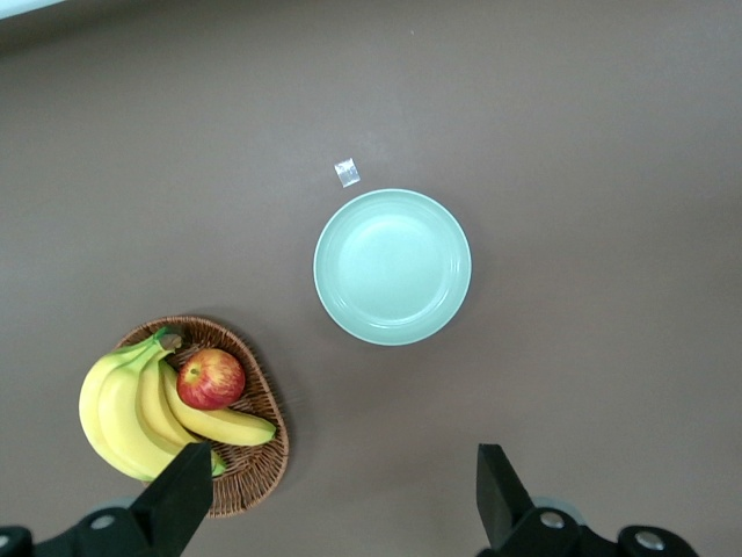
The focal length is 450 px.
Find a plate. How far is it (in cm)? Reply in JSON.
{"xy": [392, 258], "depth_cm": 58.4}
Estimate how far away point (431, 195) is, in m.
0.58
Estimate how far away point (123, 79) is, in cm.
54.5
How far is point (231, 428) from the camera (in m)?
0.56
